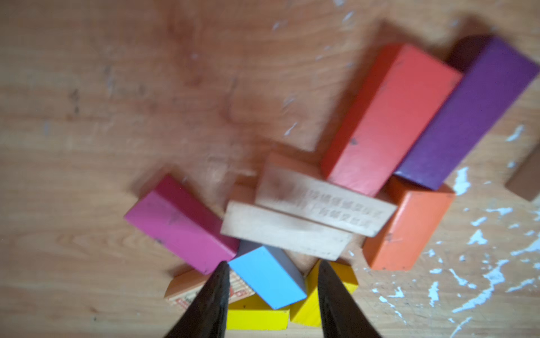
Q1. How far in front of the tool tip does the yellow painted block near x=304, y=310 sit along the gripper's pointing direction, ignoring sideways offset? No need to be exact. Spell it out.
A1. Two centimetres

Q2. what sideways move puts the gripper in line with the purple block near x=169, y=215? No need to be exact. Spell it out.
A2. Left six centimetres

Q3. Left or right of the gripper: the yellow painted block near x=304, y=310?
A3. Right

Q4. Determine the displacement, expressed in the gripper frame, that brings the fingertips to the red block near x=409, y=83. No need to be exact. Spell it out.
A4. Right six centimetres; up eight centimetres; forward two centimetres

